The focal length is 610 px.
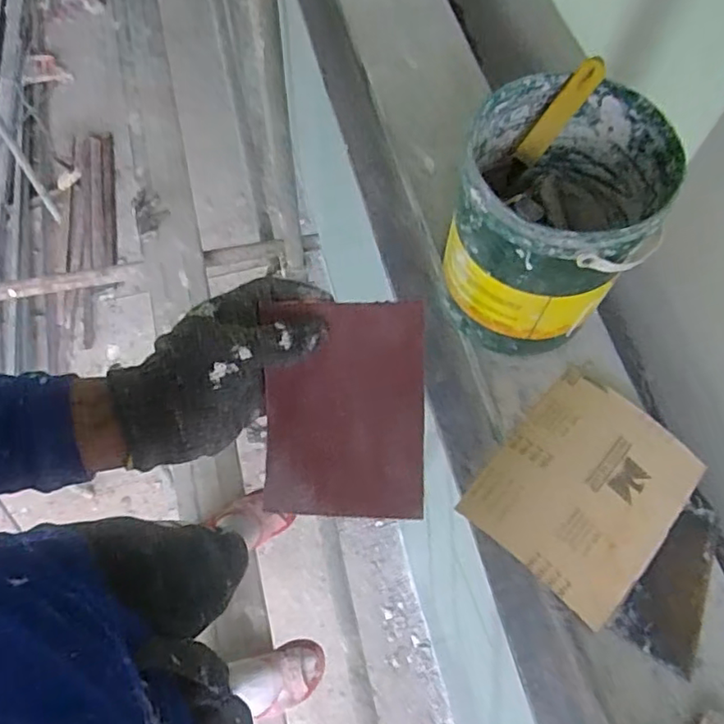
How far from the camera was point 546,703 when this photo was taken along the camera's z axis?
0.727 meters

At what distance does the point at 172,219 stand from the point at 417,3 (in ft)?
3.742

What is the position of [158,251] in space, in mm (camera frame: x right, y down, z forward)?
(-587, -319, 1757)

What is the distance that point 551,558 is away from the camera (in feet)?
1.774

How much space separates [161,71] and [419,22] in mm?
1393

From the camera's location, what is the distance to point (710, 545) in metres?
0.559

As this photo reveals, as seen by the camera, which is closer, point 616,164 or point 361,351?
point 361,351

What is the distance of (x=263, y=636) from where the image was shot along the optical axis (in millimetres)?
1287

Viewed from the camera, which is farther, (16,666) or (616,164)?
(616,164)

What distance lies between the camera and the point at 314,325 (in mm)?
399

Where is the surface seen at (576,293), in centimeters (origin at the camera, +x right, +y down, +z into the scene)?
(18.7, -6.0, 53.0)

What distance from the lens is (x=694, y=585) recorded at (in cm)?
54.7

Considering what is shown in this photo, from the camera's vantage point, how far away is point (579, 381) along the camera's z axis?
625 mm

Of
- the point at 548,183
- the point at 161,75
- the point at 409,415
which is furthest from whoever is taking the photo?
the point at 161,75

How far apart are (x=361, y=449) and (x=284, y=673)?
3.205ft

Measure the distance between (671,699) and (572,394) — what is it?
0.906 ft

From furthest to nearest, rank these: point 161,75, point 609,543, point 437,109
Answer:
point 161,75 → point 437,109 → point 609,543

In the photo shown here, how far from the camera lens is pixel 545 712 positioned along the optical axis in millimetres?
727

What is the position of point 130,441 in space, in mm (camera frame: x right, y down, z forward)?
(-140, 48, 366)

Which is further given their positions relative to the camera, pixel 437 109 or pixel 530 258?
pixel 437 109

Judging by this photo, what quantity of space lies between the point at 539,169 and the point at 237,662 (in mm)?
1078

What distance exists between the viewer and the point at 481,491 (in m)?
0.575

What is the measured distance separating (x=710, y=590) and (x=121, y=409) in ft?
1.738
